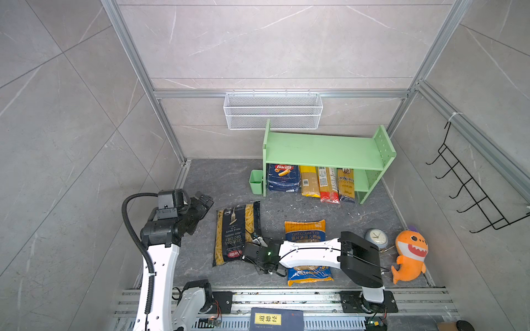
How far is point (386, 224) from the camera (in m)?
0.964
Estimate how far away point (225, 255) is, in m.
0.819
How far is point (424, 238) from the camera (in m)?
0.831
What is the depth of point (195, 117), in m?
1.047
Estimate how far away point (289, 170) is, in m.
0.930
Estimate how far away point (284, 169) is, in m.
0.938
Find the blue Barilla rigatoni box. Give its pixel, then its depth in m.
(285, 177), 0.900 m
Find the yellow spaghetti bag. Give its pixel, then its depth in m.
(309, 175), 0.955 m
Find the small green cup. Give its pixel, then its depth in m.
(256, 179), 1.090 m
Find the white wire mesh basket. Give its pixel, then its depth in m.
(287, 113), 0.900 m
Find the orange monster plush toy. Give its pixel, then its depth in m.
(412, 246), 0.801 m
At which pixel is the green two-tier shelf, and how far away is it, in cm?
(360, 154), 92.1 cm
